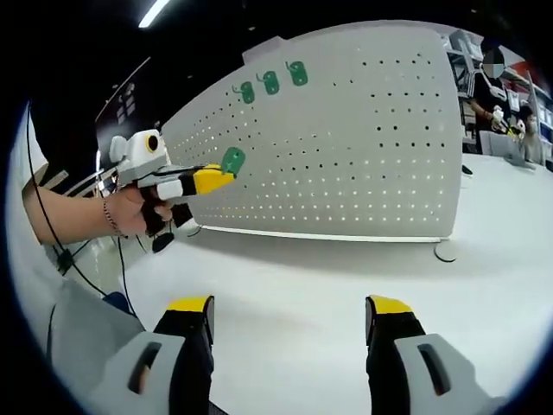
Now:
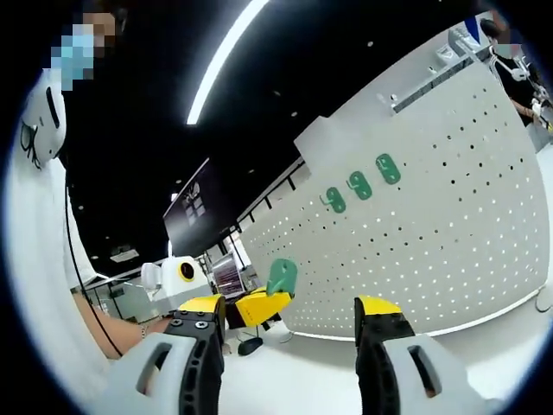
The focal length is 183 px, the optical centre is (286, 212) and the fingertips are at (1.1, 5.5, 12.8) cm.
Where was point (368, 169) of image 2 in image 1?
[281, 70]
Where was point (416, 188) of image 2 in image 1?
[327, 99]
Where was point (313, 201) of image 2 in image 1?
[228, 92]
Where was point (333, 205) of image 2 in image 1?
[243, 95]
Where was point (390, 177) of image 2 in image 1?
[298, 80]
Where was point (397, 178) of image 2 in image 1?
[304, 82]
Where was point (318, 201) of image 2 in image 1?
[231, 90]
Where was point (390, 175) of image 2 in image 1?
[298, 78]
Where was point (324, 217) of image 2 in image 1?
[234, 106]
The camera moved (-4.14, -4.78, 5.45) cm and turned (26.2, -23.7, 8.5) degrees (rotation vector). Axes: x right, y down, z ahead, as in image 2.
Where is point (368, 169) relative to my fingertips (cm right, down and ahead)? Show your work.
Match in image 1: (281, 70)
Lens distortion: too large to triangulate
Estimated depth ≈ 24.6 cm
Right of the camera ≈ 12.1 cm
Down from the camera ≈ -6.5 cm
From the fingertips = (right, down, depth) − fingertips = (12.1, -6.5, 24.6) − (1.1, 5.5, 12.8) = (11.0, -12.0, 11.8) cm
Between the fingers? no
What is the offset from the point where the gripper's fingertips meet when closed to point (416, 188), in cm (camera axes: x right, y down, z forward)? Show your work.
Match in image 1: (327, 99)
Lens distortion: too large to triangulate
Estimated depth ≈ 20.3 cm
Right of the camera ≈ 17.6 cm
Down from the camera ≈ -3.3 cm
From the fingertips = (right, down, depth) − fingertips = (17.6, -3.3, 20.3) − (1.1, 5.5, 12.8) = (16.5, -8.8, 7.5) cm
Between the fingers? no
